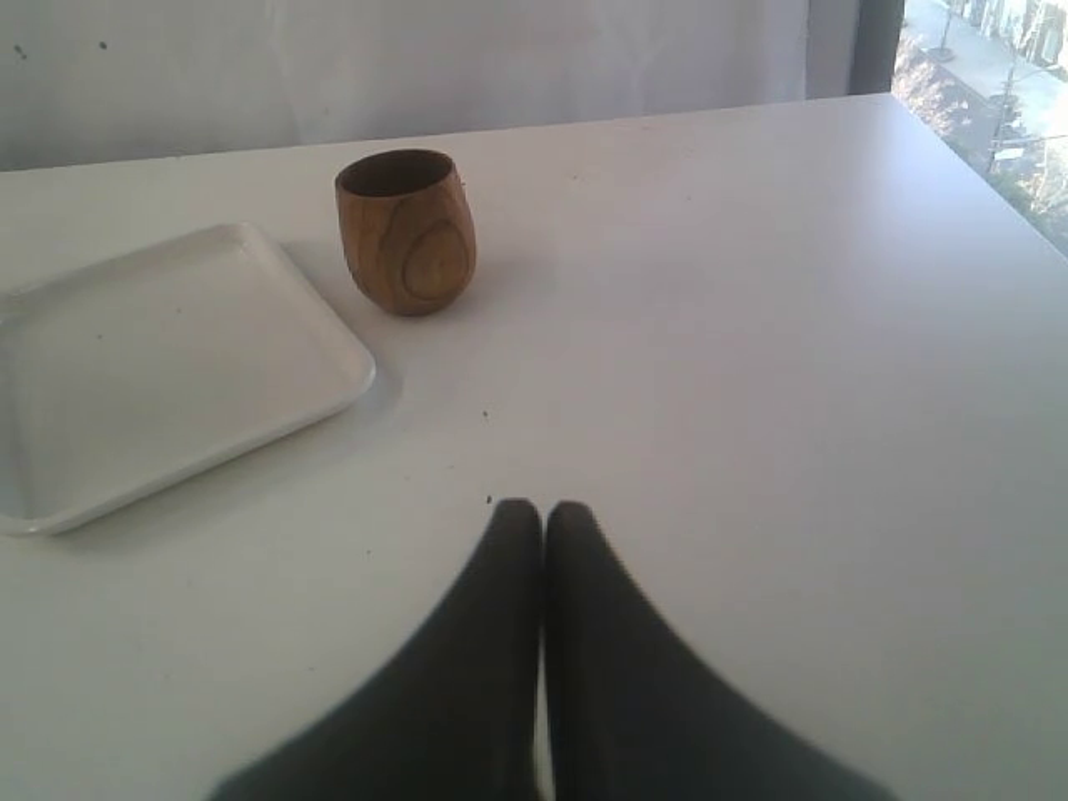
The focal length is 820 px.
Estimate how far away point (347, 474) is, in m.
0.385
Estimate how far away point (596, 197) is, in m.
0.615
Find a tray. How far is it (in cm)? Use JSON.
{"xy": [100, 484], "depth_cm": 39.5}
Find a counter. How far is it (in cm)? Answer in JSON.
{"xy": [801, 334], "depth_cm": 44.2}
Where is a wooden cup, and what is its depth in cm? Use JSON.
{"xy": [404, 231], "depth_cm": 46.7}
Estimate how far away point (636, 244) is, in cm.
54.7
